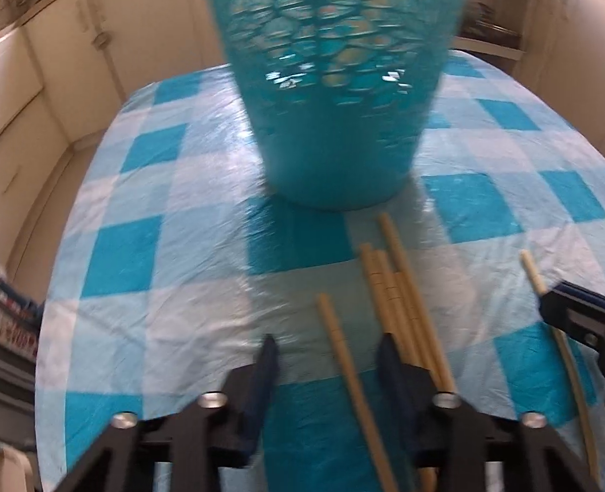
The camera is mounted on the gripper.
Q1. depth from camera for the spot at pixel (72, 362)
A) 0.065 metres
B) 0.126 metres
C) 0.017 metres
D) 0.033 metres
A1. B

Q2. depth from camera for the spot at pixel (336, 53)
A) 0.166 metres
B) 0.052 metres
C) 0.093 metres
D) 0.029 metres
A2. C

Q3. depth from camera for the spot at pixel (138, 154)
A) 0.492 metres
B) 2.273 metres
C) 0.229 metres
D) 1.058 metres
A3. C

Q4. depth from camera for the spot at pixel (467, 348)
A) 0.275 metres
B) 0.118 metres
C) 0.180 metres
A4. B

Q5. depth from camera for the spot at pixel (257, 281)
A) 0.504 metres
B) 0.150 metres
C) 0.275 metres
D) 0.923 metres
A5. B

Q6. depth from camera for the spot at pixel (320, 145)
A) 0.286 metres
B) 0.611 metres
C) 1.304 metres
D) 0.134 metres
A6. D

